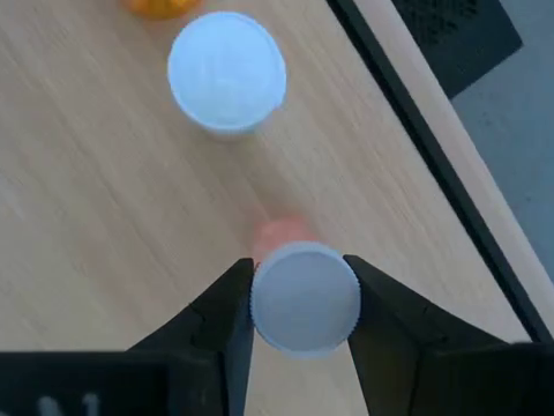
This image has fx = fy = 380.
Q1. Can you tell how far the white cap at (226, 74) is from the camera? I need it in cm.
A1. ~8.5cm

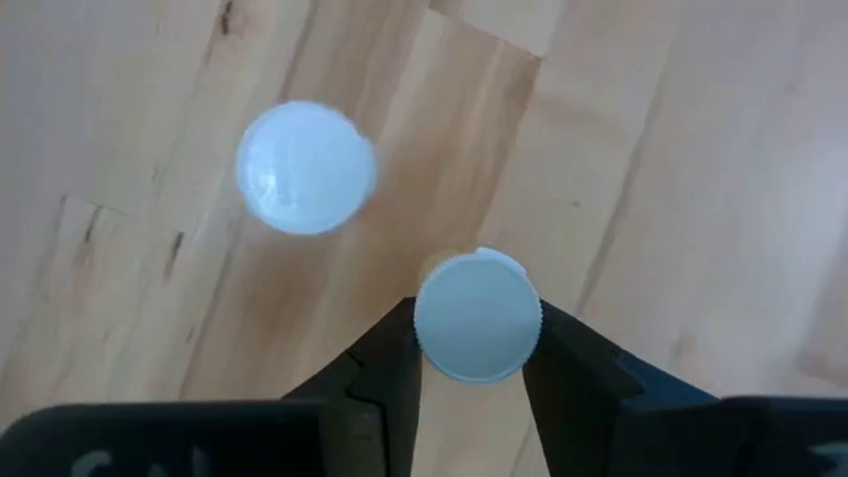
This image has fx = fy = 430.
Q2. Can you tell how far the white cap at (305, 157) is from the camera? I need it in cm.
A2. ~8.5cm

